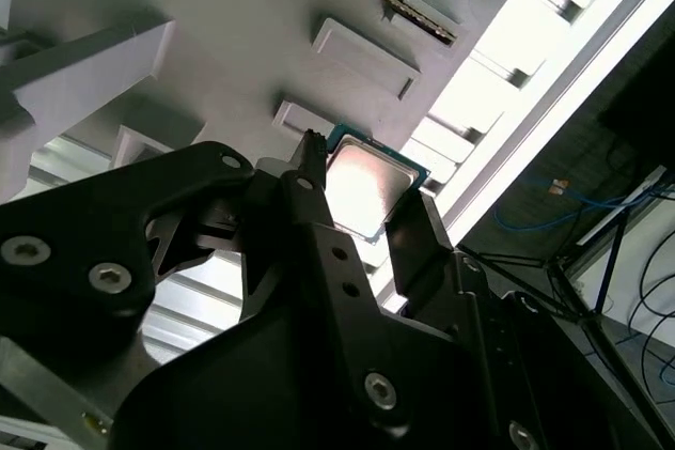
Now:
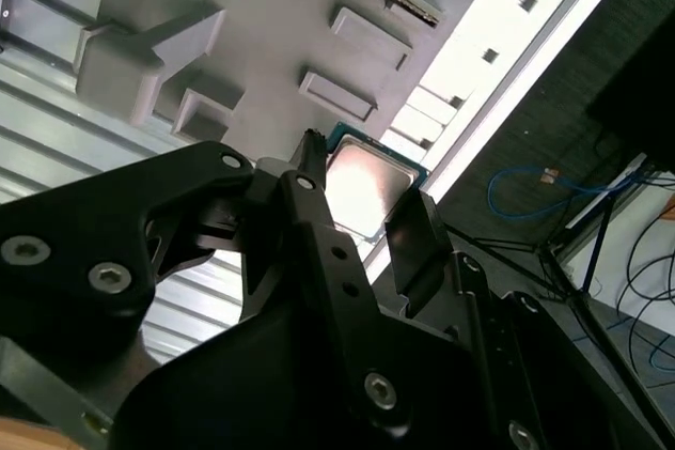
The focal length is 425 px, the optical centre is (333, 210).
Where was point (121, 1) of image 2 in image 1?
[37, 8]
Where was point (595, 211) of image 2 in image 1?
[608, 225]
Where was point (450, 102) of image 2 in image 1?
[464, 134]
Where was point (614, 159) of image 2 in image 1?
[627, 170]
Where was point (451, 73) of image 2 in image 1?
[466, 98]
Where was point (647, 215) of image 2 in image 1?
[663, 229]
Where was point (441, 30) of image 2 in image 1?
[458, 49]
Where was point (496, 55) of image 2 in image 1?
[525, 77]
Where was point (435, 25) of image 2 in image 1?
[450, 42]
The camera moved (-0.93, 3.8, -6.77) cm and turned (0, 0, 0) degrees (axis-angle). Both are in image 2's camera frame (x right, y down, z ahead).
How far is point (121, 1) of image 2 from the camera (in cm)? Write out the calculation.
Match in image 1: (37, 8)
Lens distortion: small
Corrected for the turn = (37, 8) rotated by (0, 0, 0) degrees = (37, 8)
Parallax in x = 37 - 121 = -84 px
Pixels from centre = 37 - 333 = -296 px
Depth = (focal length · move right - pixels from centre · move ahead) / parallax = (425 · (-0.93) - (-296) · (-6.77)) / (-84) = (-395.25 - 2003.92) / (-84) = -2399.17 / (-84) = 28.6 cm
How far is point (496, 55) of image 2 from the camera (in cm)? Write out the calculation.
Match in image 1: (525, 77)
Lens distortion: small
Corrected for the turn = (525, 77) rotated by (0, 0, 0) degrees = (525, 77)
Parallax in x = 525 - 496 = 29 px
Pixels from centre = 525 - 333 = 192 px
Depth = (focal length · move right - pixels from centre · move ahead) / parallax = (425 · (-0.93) - 192 · (-6.77)) / 29 = (-395.25 - (-1299.84)) / 29 = 904.59 / 29 = 31.2 cm
